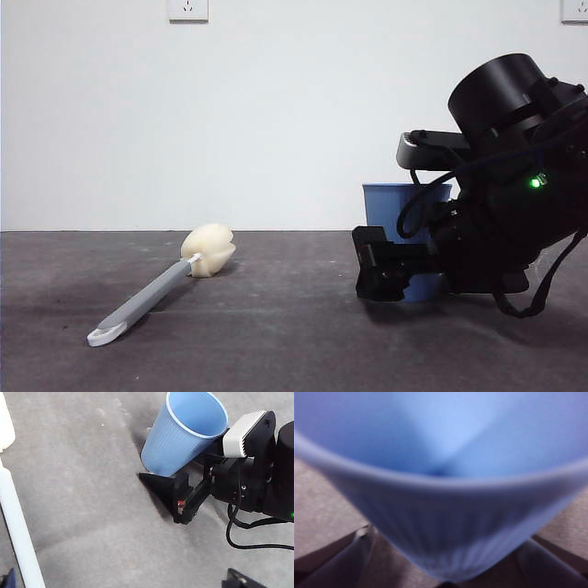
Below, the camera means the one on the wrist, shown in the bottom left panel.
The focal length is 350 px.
How far the fingers are from the brush at (13, 525)? No need to be exact.
Answer:
261 mm from the fingertips.
Is it a move to the right to line the TCP up with the cup at (181, 427)?
Answer:
yes
How should the TCP move vertically in its camera image, up or down, to point straight at the cup at (181, 427)?
Answer:
Up, toward the cup at (181, 427).
What's the distance from my viewpoint to the cup at (181, 427)? No need to be exact.
Answer:
It's about 392 mm away.
